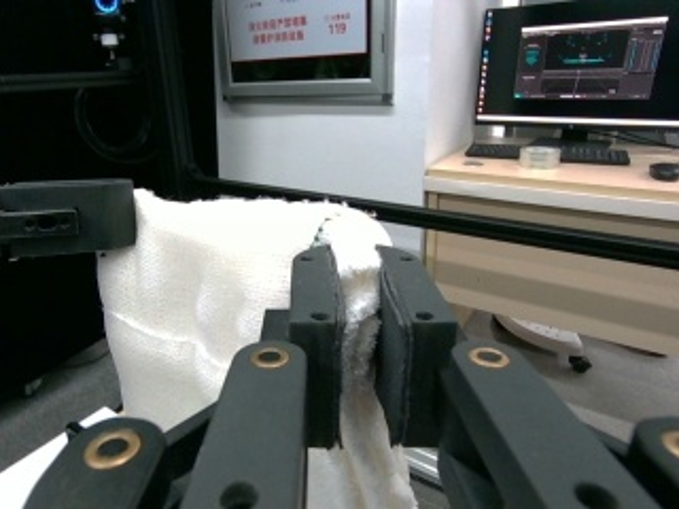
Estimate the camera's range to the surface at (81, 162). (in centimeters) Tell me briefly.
131.6 centimeters.
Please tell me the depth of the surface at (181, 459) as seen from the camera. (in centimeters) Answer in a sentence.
The depth is 6.3 centimeters.
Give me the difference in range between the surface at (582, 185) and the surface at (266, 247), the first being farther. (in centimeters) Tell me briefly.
Roughly 99.0 centimeters.
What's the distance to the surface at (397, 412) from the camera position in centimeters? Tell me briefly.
Looks like 8.3 centimeters.
